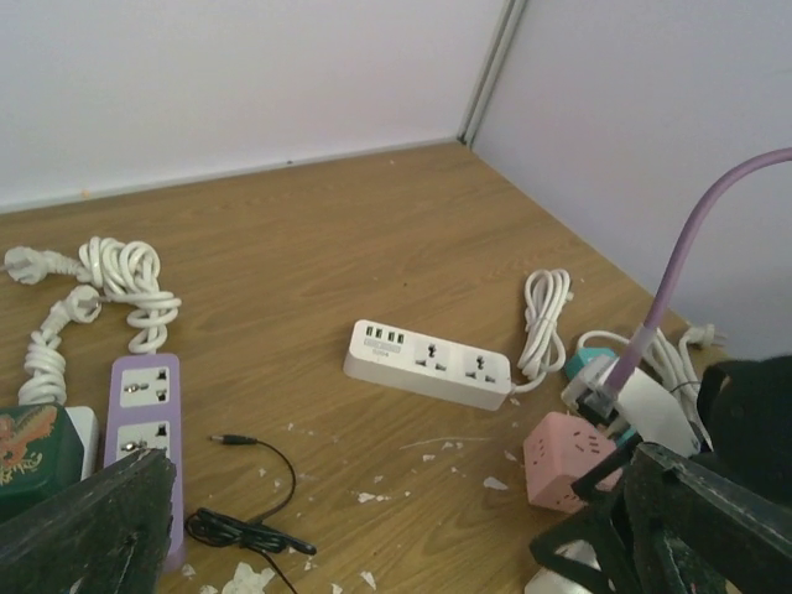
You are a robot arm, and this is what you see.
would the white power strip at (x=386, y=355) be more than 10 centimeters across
no
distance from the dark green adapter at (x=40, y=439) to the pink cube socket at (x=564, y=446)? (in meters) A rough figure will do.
Around 0.36 meters, point to point.
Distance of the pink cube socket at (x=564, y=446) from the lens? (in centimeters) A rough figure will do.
It's about 39 centimeters away.
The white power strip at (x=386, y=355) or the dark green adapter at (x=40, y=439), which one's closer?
It's the dark green adapter.
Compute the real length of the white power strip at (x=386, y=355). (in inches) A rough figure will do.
It measures roughly 6 inches.
